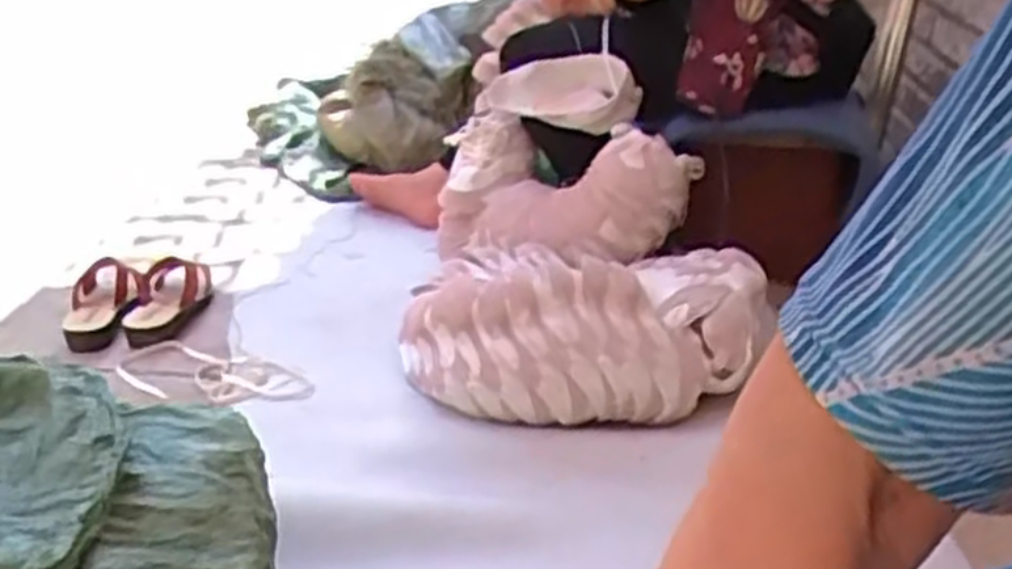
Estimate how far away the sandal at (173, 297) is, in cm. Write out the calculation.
Edges: (128, 342), (207, 266)
Physical size ≈ 16.0 cm
Size in pixels = √((207 - 128)² + (342 - 266)²) = 110 px
Focal length ≈ 1030 px
Depth = focal length · physical size / size in pixels = 1030 · 16.0 / 110 = 149.8 cm
